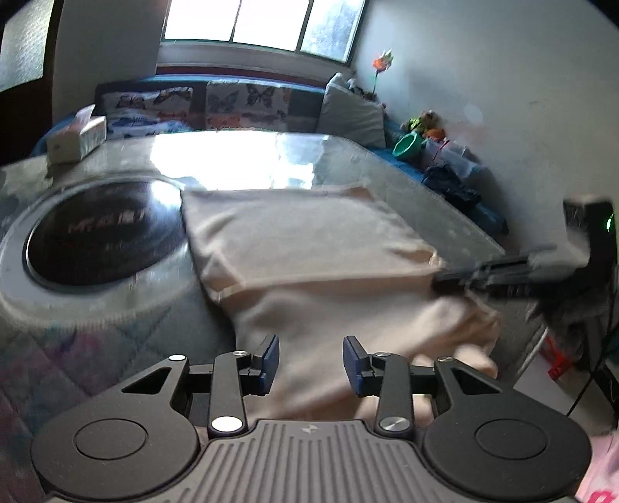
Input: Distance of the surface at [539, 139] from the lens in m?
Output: Roughly 1.31 m.
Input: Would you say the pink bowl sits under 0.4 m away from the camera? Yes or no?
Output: Pink bowl not found.
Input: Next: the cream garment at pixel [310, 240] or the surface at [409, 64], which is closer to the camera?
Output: The cream garment at pixel [310, 240].
